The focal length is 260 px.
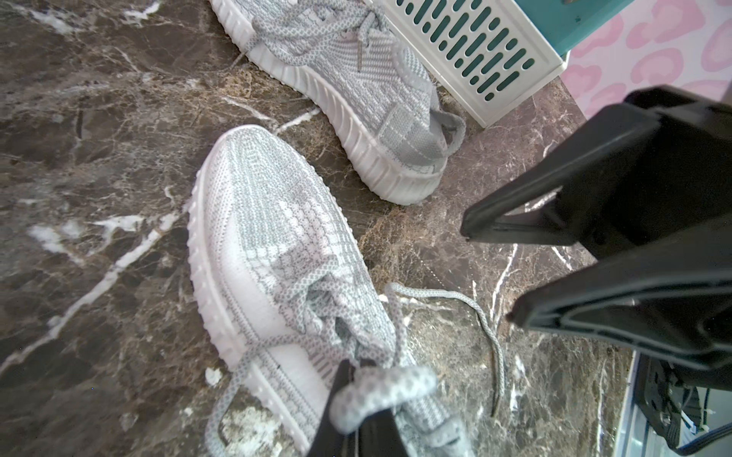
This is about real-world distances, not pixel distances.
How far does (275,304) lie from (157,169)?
0.355 ft

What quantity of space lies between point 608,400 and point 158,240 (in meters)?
0.435

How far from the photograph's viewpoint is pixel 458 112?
292 mm

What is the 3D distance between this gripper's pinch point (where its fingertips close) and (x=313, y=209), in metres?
0.087

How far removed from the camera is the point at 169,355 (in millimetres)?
133

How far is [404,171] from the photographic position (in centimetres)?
18.4

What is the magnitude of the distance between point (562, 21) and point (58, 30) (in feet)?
1.180

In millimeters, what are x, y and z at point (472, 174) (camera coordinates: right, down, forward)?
(124, -53, 275)

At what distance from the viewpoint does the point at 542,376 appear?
242 mm

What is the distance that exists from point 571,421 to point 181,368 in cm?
33.1

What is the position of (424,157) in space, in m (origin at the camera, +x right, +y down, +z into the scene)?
(0.044, -0.043, 0.169)

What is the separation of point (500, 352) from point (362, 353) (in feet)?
0.572

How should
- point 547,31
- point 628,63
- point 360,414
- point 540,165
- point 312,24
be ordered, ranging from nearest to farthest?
point 360,414 < point 540,165 < point 312,24 < point 547,31 < point 628,63

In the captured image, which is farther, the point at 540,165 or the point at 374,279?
the point at 374,279

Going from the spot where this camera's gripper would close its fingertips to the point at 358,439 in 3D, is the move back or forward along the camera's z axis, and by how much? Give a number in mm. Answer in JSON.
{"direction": "back", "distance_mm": 31}

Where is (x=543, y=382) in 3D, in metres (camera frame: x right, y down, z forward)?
(0.176, 0.137, 0.240)

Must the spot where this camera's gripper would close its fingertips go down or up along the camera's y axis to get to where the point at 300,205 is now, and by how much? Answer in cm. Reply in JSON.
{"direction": "up", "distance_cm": 6.3}

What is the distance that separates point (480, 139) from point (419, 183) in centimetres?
15.8

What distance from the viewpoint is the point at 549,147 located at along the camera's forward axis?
1.180 ft

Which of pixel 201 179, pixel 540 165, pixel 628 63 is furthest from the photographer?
pixel 628 63

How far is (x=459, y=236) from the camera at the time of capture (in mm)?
243

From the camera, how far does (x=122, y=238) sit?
13.8 centimetres

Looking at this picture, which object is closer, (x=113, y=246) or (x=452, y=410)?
(x=113, y=246)

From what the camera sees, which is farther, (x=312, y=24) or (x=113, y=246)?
(x=312, y=24)

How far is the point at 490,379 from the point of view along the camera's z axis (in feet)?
0.706

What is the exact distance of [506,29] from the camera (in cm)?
23.2

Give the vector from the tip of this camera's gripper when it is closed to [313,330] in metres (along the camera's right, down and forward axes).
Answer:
(-0.021, -0.005, 0.025)
